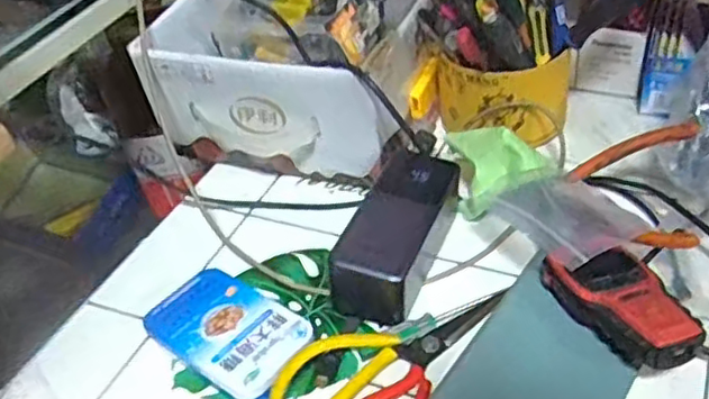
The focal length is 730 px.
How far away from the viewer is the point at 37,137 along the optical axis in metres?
0.853

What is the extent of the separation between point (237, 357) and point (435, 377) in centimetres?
12.3

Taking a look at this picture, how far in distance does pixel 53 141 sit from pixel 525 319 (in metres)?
0.603

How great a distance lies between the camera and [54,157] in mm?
852

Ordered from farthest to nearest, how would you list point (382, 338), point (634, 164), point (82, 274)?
point (82, 274) > point (634, 164) > point (382, 338)

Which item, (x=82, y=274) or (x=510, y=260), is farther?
(x=82, y=274)

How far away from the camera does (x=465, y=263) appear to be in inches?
20.83

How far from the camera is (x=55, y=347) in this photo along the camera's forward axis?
1.691 feet

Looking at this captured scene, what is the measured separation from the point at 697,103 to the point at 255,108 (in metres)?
0.328

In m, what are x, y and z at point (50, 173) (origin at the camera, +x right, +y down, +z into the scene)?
(-0.334, -0.027, 0.853)

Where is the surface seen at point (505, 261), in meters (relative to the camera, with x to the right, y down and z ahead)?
(0.110, 0.045, 0.528)

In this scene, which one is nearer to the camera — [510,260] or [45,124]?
[510,260]

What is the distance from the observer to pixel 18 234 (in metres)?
0.767

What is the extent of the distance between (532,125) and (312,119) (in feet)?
0.592

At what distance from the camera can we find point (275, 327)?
18.74 inches

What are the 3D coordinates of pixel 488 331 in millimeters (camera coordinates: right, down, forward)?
(86, 84, 462)

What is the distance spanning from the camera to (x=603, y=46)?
2.060ft

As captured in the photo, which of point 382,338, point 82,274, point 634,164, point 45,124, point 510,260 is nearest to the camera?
point 382,338

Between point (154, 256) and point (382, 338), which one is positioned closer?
point (382, 338)

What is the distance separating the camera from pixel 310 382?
1.536 feet

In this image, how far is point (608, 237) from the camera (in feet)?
1.531

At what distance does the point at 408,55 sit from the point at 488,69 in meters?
0.069

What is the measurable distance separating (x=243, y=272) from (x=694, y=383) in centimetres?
31.4
